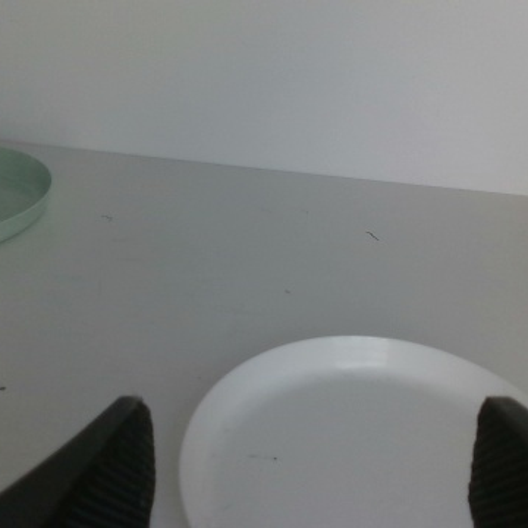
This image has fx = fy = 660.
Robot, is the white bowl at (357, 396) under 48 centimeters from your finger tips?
Yes
